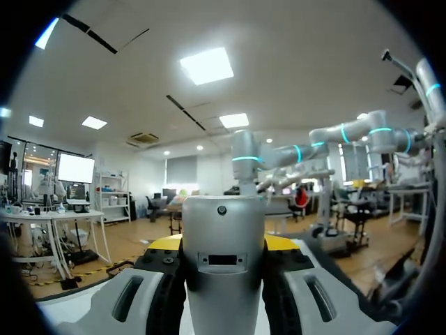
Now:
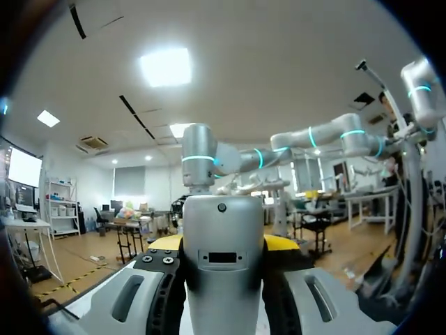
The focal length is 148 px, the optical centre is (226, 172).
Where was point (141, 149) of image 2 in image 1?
[192, 140]
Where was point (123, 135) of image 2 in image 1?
[173, 128]
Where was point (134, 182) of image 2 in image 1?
[186, 171]
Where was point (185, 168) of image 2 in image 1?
[234, 166]
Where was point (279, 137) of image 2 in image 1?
[315, 132]
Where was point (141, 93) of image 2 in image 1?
[187, 91]
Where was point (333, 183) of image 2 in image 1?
[380, 173]
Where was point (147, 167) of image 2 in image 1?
[199, 156]
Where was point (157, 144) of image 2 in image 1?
[208, 134]
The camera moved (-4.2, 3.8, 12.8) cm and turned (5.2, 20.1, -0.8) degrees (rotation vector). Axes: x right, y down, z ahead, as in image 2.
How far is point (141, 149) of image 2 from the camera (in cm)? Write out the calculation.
Same point in image 1: (192, 140)
Lens distortion: too large to triangulate
Estimated depth ~ 369.1 cm
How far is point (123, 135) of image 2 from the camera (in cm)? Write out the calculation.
Same point in image 1: (173, 128)
Lens distortion: too large to triangulate
Estimated depth ~ 286.5 cm
